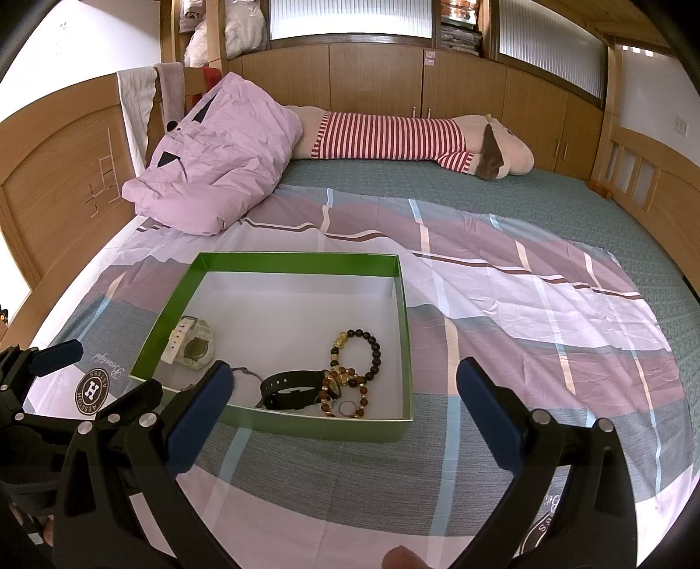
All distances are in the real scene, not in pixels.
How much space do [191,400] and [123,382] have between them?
32.6cm

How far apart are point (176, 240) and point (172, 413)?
1.827 feet

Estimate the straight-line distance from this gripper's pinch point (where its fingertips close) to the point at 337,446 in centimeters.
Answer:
15.4

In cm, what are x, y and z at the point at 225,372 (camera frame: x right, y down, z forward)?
(-4.9, 3.5, 9.8)

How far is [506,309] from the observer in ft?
1.15

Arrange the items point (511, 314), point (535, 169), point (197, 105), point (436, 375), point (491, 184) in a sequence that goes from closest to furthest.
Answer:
point (436, 375) < point (511, 314) < point (197, 105) < point (491, 184) < point (535, 169)

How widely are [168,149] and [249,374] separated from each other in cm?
59.8

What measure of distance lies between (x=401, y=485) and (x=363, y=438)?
61 mm

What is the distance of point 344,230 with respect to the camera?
0.49m

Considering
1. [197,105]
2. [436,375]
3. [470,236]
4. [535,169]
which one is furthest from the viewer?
[535,169]

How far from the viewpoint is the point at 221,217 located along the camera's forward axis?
0.49 metres

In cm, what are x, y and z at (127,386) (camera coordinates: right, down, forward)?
(-29.3, 13.5, 25.4)

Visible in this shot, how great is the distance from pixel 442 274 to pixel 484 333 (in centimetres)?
13.3

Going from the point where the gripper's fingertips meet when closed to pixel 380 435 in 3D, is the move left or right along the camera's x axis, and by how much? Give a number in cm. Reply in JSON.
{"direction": "right", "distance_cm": 3.0}

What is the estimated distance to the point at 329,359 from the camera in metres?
0.30

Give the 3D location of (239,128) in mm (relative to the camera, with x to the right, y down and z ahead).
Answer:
(-278, -409, 579)

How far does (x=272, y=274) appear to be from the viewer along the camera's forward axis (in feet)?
1.17

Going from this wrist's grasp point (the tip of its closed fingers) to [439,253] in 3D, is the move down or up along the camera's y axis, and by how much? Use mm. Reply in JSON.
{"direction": "up", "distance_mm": 92}

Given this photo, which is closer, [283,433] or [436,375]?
[283,433]

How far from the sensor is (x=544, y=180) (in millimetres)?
855

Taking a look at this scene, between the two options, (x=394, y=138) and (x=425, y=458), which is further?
(x=394, y=138)

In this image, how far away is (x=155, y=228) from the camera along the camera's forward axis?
0.56m

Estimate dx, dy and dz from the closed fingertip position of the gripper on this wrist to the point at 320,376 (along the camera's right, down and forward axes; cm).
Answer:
(-2.5, 5.0, 11.7)

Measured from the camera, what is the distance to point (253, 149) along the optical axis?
1.909 feet

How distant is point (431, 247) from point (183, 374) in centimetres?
43.8

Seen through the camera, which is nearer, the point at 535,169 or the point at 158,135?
the point at 158,135

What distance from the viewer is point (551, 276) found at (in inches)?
15.48
